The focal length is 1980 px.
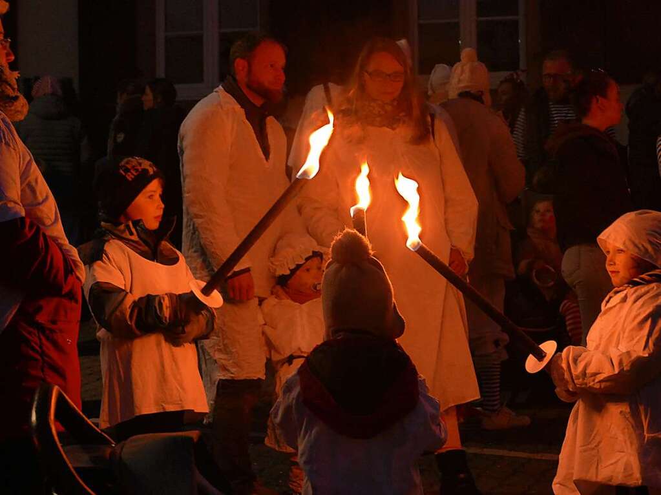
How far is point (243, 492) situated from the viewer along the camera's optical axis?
9.70 m

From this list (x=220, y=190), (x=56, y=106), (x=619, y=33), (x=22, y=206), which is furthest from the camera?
(x=619, y=33)

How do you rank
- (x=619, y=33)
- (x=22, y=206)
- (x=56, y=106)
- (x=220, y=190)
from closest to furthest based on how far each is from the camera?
(x=22, y=206), (x=220, y=190), (x=56, y=106), (x=619, y=33)

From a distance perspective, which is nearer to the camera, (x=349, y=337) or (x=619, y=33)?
(x=349, y=337)

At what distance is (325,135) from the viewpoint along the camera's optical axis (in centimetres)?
750

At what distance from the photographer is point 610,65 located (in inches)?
876

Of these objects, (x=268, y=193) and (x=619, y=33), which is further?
(x=619, y=33)

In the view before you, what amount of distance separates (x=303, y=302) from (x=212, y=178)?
89 cm

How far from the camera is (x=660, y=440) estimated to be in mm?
7893

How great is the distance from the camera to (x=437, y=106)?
10713mm

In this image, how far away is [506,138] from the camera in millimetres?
12400

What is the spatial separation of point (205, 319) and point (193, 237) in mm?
1324

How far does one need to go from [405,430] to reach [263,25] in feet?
59.1

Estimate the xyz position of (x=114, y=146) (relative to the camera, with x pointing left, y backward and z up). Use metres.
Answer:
(1.91, -17.50, 0.90)

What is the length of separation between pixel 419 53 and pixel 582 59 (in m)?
2.54

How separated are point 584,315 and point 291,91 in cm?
1156

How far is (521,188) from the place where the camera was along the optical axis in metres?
12.8

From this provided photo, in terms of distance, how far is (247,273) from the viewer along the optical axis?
978cm

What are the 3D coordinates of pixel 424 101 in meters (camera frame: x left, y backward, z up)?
(-0.48, -10.08, 0.74)

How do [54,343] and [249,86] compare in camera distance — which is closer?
[54,343]

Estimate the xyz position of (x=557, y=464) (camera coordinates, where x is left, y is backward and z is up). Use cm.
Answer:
(-125, -1089, -119)

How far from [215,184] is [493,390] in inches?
133

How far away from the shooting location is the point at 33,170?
6.77 meters
